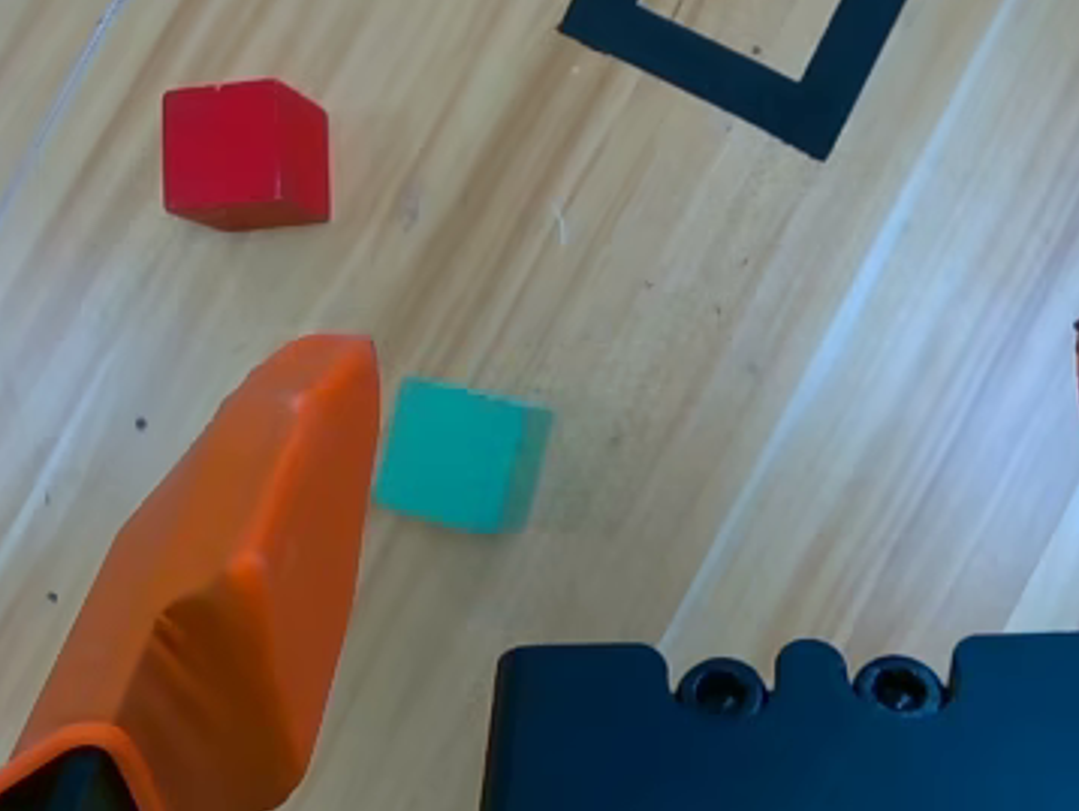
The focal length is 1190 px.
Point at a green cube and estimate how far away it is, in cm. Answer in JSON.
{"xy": [453, 456], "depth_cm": 35.5}
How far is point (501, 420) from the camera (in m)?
0.355
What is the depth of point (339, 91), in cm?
41.8
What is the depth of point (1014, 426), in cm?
37.5
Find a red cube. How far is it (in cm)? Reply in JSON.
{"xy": [248, 152], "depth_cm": 37.6}
